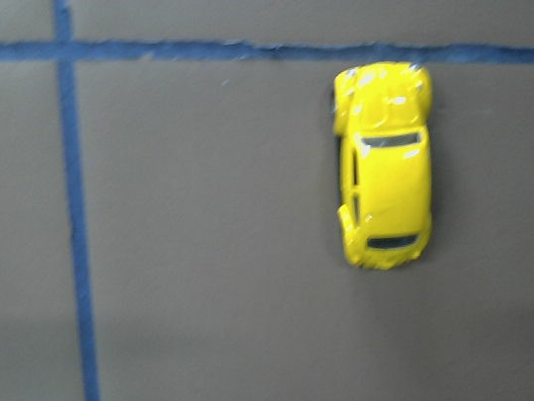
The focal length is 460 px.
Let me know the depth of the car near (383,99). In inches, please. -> 8.9
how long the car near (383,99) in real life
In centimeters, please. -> 10.7
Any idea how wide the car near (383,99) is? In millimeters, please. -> 46
